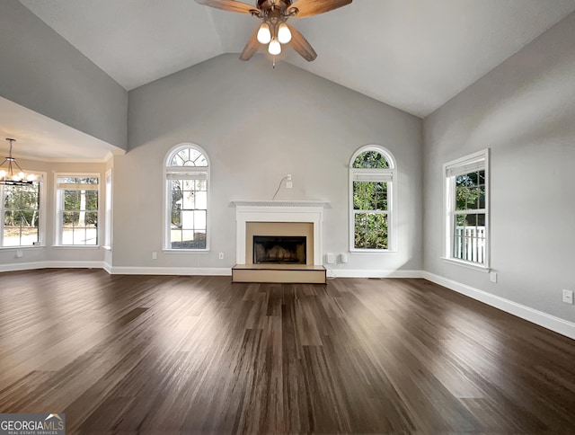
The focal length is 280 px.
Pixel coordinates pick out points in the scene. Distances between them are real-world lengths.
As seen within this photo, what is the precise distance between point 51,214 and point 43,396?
6.17m

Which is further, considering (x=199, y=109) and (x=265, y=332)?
(x=199, y=109)

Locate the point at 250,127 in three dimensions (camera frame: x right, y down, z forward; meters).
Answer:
(-0.72, -1.75, 5.38)

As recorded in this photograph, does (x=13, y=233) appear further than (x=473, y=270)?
Yes

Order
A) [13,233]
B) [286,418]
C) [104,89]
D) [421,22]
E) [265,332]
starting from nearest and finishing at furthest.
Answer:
1. [286,418]
2. [265,332]
3. [421,22]
4. [104,89]
5. [13,233]

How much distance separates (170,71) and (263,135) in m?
2.17

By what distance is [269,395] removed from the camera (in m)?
1.69

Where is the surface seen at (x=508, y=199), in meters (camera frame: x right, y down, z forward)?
(2.71, -0.22, 3.40)

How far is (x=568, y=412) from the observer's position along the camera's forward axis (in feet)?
5.13

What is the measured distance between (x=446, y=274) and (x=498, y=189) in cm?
173

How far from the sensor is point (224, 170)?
538cm

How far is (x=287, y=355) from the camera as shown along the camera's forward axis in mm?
2209

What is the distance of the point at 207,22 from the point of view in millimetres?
4441

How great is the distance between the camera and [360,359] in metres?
2.17

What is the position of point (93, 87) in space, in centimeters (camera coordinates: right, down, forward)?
(-311, -209, 445)

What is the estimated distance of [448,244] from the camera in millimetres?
4672

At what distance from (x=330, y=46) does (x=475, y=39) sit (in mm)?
1998

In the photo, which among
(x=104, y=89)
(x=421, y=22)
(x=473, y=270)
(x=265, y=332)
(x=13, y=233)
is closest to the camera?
(x=265, y=332)

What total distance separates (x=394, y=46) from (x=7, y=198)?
8083 mm

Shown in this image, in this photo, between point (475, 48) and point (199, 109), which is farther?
point (199, 109)

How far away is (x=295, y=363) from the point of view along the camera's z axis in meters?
2.08

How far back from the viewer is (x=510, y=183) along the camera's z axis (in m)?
3.37

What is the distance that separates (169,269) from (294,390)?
4.33m
